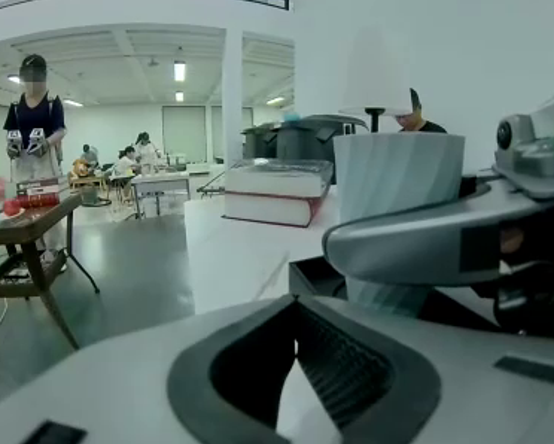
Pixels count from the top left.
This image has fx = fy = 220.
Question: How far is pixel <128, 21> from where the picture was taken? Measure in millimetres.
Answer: 1823 mm

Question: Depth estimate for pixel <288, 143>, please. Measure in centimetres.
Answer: 159.3 cm

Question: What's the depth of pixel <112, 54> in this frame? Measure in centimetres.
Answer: 275.0 cm

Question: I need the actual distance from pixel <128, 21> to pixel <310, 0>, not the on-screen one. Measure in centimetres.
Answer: 235.1 cm

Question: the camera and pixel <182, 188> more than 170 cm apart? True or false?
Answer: true

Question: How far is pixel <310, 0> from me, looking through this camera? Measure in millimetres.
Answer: 2000 mm

